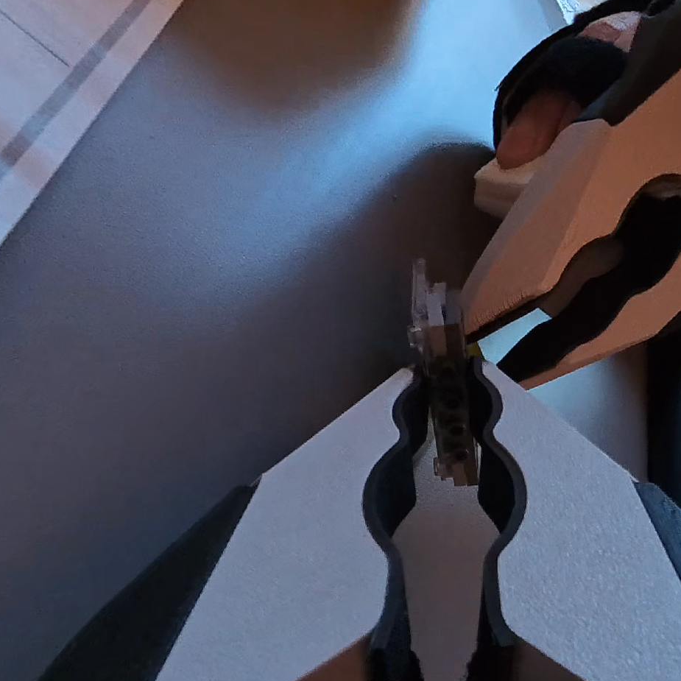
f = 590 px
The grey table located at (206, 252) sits 141 mm from the camera.
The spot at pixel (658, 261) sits 171 mm from the camera.
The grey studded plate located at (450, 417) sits 138 mm from the camera.
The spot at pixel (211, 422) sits 126 mm from the camera.
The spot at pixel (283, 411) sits 139 mm from the camera.
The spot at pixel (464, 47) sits 274 mm from the camera.
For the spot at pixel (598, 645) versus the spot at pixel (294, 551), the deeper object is the spot at pixel (294, 551).
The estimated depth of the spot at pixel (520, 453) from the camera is 96 mm.
